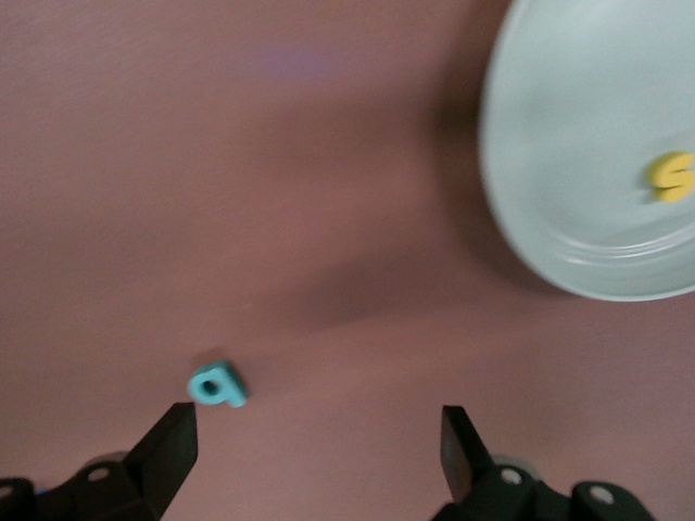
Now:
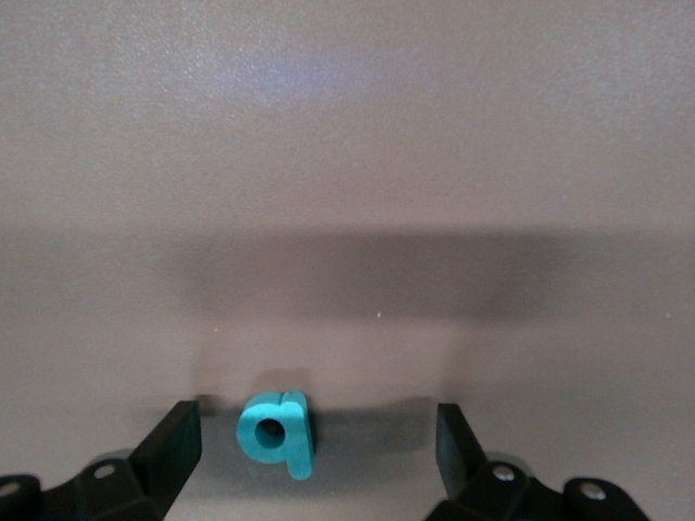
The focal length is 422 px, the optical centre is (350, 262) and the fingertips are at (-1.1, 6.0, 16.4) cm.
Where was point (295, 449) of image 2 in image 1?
[229, 393]
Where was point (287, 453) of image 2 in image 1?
[224, 396]
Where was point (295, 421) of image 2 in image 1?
[223, 379]
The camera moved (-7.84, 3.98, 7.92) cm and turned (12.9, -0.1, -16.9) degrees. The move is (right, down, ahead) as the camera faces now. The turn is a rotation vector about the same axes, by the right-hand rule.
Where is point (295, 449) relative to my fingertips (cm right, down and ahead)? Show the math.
Same point in image 1: (229, 393)
Lens distortion: small
Corrected for the turn = (229, 393) rotated by (-12.9, 0.1, 16.9) degrees = (168, 459)
Shift in x = 168 − 295 = -127 px
Pixels from centre = 168 − 350 = -182 px
Depth = (focal length × move right − pixels from centre × move ahead) ÷ shift = (422 × (-7.84) − (-182) × 7.92) ÷ (-127) = (-3308.48 − (-1441.44)) ÷ (-127) = -1867.04 ÷ (-127) = 14.7 cm
Right of the camera = (x − centre x) × depth ÷ focal length = (295 − 350) × 14.7 ÷ 422 = -1.9 cm
Down from the camera = (y − centre y) × depth ÷ focal length = (449 − 262) × 14.7 ÷ 422 = 6.5 cm
From the fingertips = (right, down, depth) − fingertips = (-1.9, 6.5, 14.7) − (-1.1, 6.0, 16.4) = (-0.8, 0.5, -1.7) cm
Would the fingertips close on that exact spot? yes
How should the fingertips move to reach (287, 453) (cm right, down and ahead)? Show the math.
Same point in image 1: (224, 396)
Lens distortion: small
Corrected for the turn = (224, 396) rotated by (-12.9, 0.1, 16.9) degrees = (162, 460)
Shift in x = 162 − 287 = -125 px
Pixels from centre = 162 − 350 = -188 px
Depth = (focal length × move right − pixels from centre × move ahead) ÷ shift = (422 × (-7.84) − (-188) × 7.92) ÷ (-125) = (-3308.48 − (-1488.96)) ÷ (-125) = -1819.52 ÷ (-125) = 14.6 cm
Right of the camera = (x − centre x) × depth ÷ focal length = (287 − 350) × 14.6 ÷ 422 = -2.2 cm
Down from the camera = (y − centre y) × depth ÷ focal length = (453 − 262) × 14.6 ÷ 422 = 6.6 cm
From the fingertips = (right, down, depth) − fingertips = (-2.2, 6.6, 14.6) − (-1.1, 6.0, 16.4) = (-1.1, 0.6, -1.8) cm
Would the fingertips close on that exact spot? yes
